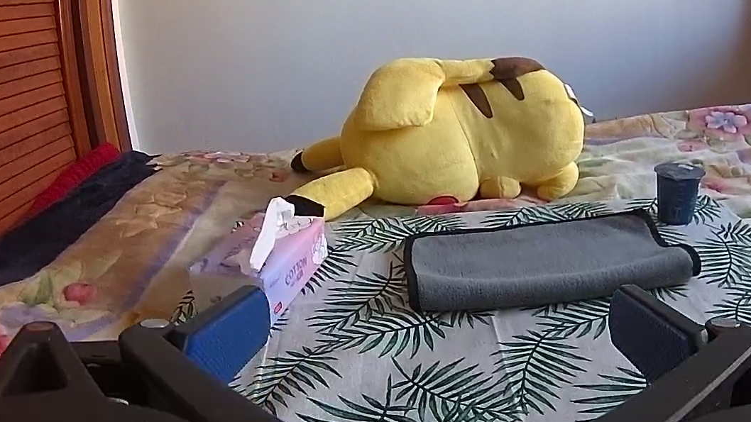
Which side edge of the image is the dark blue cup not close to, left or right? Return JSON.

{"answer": "left"}

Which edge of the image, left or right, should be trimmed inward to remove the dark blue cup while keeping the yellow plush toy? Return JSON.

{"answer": "right"}

